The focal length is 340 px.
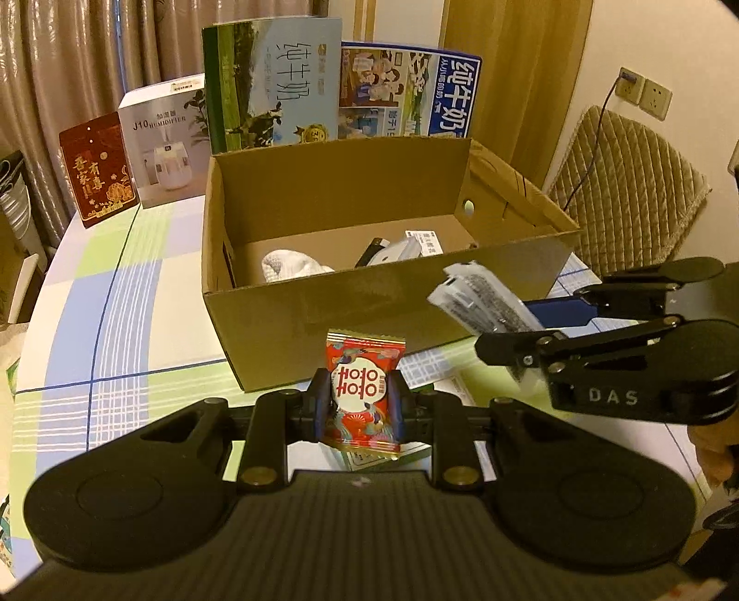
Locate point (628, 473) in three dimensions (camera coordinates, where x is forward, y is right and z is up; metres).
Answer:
(0.047, 0.055, -0.037)

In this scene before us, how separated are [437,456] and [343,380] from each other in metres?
0.09

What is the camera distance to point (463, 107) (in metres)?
0.57

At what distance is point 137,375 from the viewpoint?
28.3 centimetres

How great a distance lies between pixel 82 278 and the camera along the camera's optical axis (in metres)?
0.36

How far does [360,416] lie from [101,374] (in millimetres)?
300

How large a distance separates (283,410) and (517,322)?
5.73 inches

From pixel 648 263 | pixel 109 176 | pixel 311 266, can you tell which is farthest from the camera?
pixel 648 263

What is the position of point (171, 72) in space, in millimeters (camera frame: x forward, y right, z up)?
(981, -727, 852)

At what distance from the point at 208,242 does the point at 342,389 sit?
0.504 feet

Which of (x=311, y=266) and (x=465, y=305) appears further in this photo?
(x=311, y=266)

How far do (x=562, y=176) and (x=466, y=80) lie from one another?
0.48m

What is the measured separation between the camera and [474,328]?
7.47 inches

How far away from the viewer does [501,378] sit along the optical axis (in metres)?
0.32

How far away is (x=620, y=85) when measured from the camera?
590mm

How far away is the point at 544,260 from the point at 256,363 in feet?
0.88

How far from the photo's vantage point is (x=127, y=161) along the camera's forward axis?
421mm

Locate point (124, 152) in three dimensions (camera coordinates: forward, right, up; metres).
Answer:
(0.405, -0.362, 0.216)

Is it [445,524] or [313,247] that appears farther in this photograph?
[313,247]

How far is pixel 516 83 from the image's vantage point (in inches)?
26.76

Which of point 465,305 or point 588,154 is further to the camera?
point 588,154

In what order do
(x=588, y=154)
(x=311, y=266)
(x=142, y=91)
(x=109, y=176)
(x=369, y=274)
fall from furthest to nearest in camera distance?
(x=588, y=154)
(x=109, y=176)
(x=142, y=91)
(x=311, y=266)
(x=369, y=274)

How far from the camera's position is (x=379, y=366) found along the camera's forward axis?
0.513 feet
